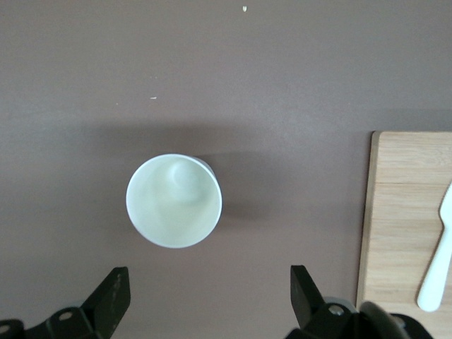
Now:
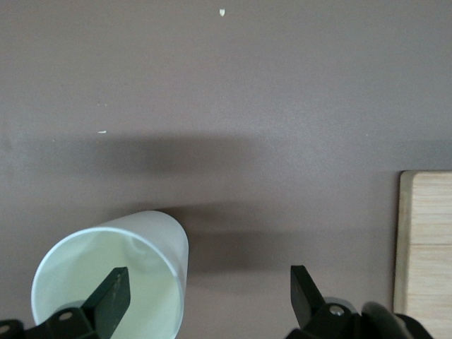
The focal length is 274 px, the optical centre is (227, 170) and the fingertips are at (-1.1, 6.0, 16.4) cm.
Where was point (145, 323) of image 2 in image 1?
[190, 228]
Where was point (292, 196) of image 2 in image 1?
[292, 148]
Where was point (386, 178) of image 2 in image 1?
[362, 136]
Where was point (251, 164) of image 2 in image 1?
[263, 124]
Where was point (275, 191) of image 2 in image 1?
[280, 144]
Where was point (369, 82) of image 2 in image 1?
[352, 64]
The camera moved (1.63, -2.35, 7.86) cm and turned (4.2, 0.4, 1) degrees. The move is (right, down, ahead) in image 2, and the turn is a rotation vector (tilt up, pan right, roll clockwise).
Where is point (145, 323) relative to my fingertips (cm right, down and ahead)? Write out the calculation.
Match in image 1: (190, 228)
Lens distortion: small
With the camera's turn undone = (190, 228) rotated by (-4.2, -0.4, -1) degrees = (189, 250)
Disparity in y = 250 − 323 = -73 px
Pixels from centre = 250 − 170 = 80 px
Depth = (focal length × move down − pixels from centre × move ahead) ÷ disparity = (274 × (-2.35) − 80 × 7.86) ÷ (-73) = (-643.9 − 628.8) ÷ (-73) = -1272.7 ÷ (-73) = 17.4 cm
Right of the camera = (x − centre x) × depth ÷ focal length = (145 − 227) × 17.4 ÷ 274 = -5.2 cm
Down from the camera = (y − centre y) × depth ÷ focal length = (323 − 170) × 17.4 ÷ 274 = 9.7 cm
From the fingertips = (right, down, depth) − fingertips = (-5.2, 9.7, 17.4) − (-1.1, 6.0, 16.4) = (-4.1, 3.7, 1.0) cm
Between the fingers? no
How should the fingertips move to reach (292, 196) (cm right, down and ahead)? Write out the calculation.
Match in image 1: (292, 148)
Lens distortion: small
With the camera's turn undone = (292, 148) rotated by (-4.2, -0.4, -1) degrees = (290, 167)
Disparity in y = 167 − 196 = -29 px
Pixels from centre = 167 − 170 = -3 px
Depth = (focal length × move down − pixels from centre × move ahead) ÷ disparity = (274 × (-2.35) − (-3) × 7.86) ÷ (-29) = (-643.9 − (-23.58)) ÷ (-29) = -620.32 ÷ (-29) = 21.4 cm
Right of the camera = (x − centre x) × depth ÷ focal length = (292 − 227) × 21.4 ÷ 274 = 5.1 cm
Down from the camera = (y − centre y) × depth ÷ focal length = (196 − 170) × 21.4 ÷ 274 = 2.0 cm
From the fingertips = (right, down, depth) − fingertips = (5.1, 2.0, 21.4) − (-1.1, 6.0, 16.4) = (6.2, -4.0, 5.0) cm
Between the fingers? no
